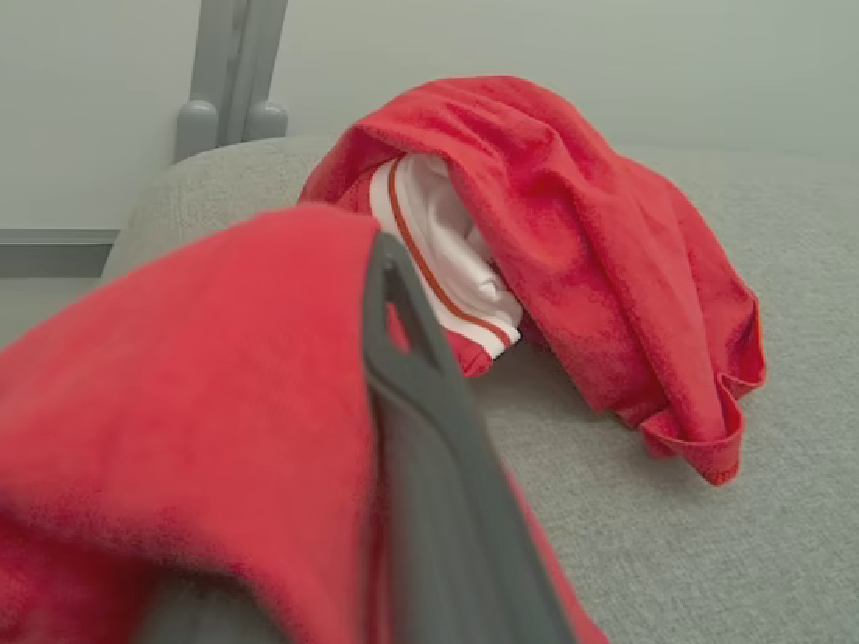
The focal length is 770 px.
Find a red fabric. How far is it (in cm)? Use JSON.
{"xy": [627, 287], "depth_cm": 29.3}
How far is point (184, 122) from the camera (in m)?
0.779
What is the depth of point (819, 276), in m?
0.451
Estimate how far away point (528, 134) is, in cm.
32.0
